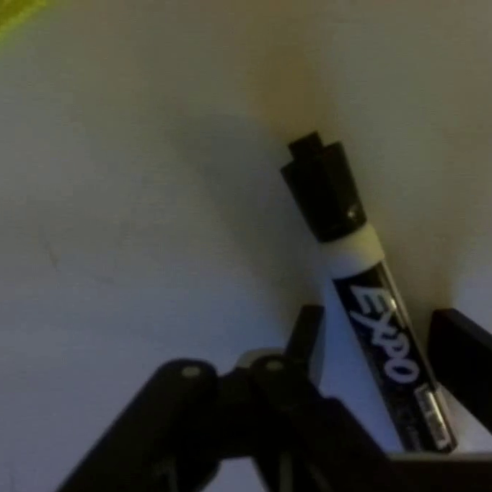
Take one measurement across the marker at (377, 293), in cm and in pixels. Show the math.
True span ~ 1.6 cm
Edge pixels: (344, 306), (395, 286)
Span in pixels = sqrt((395 - 344)**2 + (306 - 286)**2) = 55 px
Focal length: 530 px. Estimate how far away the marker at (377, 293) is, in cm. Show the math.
Depth = focal length * true span / span in pixels = 530 * 1.6 / 55 = 15.4 cm
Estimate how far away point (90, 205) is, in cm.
15.8
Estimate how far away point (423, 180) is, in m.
0.154
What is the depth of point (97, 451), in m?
0.095
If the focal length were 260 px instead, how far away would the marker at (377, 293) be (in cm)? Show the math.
Depth = focal length * true span / span in pixels = 260 * 1.6 / 55 = 7.6 cm
